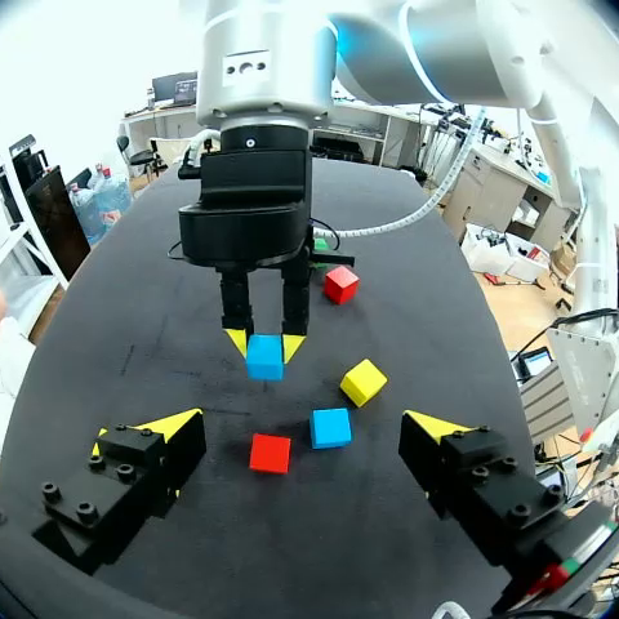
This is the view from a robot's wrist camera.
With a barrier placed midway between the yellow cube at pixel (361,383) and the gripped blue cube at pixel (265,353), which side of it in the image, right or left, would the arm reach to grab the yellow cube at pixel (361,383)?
Right
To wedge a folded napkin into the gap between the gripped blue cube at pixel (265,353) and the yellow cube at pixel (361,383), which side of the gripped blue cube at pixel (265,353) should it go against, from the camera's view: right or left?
Right
